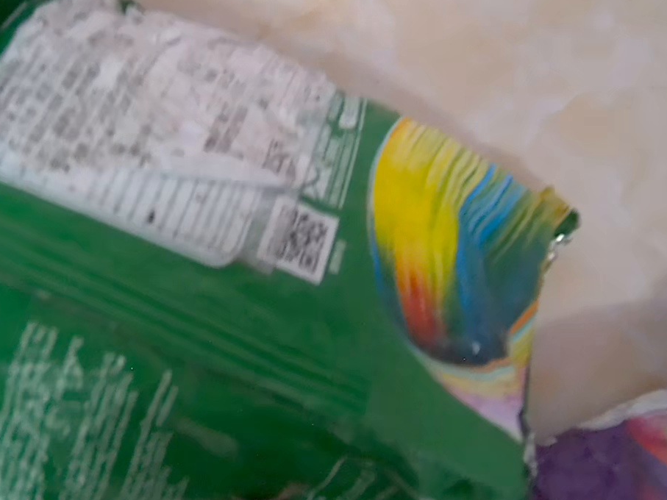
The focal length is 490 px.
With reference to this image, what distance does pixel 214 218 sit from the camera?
0.270 ft

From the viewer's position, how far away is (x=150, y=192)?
8.1 centimetres

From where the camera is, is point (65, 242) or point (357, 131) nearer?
point (65, 242)

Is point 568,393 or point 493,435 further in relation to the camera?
point 568,393

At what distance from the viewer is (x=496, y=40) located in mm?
148

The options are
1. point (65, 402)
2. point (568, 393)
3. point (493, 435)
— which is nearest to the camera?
point (65, 402)

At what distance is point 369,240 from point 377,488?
1.56 inches

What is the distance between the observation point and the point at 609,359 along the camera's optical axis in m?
0.148

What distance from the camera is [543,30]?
6.01 inches

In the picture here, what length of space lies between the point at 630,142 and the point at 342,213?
0.108 m

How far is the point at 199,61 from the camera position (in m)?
0.095

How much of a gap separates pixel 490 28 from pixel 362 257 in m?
0.091

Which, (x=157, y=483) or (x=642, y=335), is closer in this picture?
(x=157, y=483)

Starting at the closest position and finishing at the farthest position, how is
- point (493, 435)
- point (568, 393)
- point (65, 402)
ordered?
point (65, 402)
point (493, 435)
point (568, 393)

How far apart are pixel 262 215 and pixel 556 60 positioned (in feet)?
0.362

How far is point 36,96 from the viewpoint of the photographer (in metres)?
0.083

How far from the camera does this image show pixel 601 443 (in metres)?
0.120

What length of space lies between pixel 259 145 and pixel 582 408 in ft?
0.368

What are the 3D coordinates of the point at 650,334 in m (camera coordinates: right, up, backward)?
(0.086, -0.022, -0.152)

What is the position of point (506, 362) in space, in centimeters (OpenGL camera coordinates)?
(3.2, -2.0, -10.1)

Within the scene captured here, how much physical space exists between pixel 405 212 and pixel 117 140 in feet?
0.178

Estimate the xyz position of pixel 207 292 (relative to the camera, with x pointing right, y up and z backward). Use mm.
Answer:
(-21, -6, -79)

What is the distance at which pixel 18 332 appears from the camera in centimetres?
7.2
